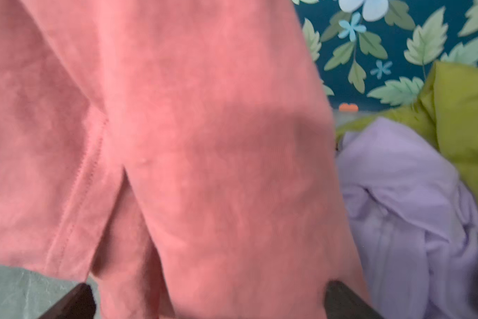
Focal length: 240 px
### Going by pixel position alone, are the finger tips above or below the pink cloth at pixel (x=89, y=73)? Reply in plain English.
In the 2D image, the finger tips are below the pink cloth at pixel (x=89, y=73).

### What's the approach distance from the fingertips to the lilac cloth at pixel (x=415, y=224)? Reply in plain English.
The approach depth from the fingertips to the lilac cloth at pixel (x=415, y=224) is about 8.2 centimetres.

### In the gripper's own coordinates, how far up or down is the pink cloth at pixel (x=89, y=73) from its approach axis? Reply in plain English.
The up/down move of the end effector in its own frame that lines it up with the pink cloth at pixel (x=89, y=73) is 7.6 centimetres up.

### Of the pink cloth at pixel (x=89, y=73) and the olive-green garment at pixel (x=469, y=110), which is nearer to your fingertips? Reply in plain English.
Checking the pink cloth at pixel (x=89, y=73) against the olive-green garment, the one nearer my gripper is the pink cloth.

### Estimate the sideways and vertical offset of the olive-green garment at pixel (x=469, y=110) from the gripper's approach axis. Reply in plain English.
In gripper coordinates, pointing the fingers straight at the olive-green garment at pixel (x=469, y=110) calls for a shift of 23.7 centimetres right and 2.8 centimetres up.

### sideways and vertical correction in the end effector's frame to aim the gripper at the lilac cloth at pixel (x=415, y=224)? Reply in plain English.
The sideways and vertical offset from the gripper's axis to the lilac cloth at pixel (x=415, y=224) is 16.7 centimetres right and 4.1 centimetres down.

